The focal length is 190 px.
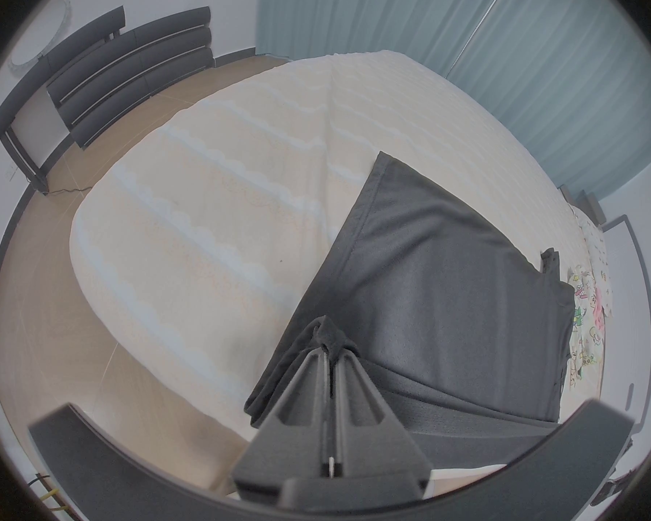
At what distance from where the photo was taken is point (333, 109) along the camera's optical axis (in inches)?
9.73

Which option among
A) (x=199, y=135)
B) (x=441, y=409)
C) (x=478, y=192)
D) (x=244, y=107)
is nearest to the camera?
(x=441, y=409)

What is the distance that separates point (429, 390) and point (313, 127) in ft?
1.045

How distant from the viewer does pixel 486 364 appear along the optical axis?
0.154 metres

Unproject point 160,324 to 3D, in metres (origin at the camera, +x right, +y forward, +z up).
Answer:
(-0.126, 0.113, -0.049)

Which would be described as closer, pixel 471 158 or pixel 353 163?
pixel 353 163

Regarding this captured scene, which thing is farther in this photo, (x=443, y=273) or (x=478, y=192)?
(x=478, y=192)

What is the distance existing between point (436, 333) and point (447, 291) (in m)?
0.046

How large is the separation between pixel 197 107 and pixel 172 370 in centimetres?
31.1

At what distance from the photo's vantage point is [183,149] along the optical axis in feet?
0.521

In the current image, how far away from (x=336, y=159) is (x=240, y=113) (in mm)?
144

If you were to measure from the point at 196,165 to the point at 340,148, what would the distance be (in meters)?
0.167

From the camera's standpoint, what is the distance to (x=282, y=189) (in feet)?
0.571

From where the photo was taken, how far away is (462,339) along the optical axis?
15.7cm

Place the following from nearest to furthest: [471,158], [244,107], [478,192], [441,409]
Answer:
1. [441,409]
2. [244,107]
3. [478,192]
4. [471,158]

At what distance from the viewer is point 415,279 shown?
164 millimetres

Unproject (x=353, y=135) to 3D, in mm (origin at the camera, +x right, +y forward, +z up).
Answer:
(38, 231, 173)

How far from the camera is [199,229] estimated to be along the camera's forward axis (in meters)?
0.142

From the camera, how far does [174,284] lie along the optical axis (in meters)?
0.124

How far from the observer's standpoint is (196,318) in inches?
4.77

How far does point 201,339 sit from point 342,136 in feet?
0.891

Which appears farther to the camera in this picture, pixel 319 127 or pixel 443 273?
pixel 319 127

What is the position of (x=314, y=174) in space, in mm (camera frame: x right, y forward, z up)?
(-11, 188, 91)
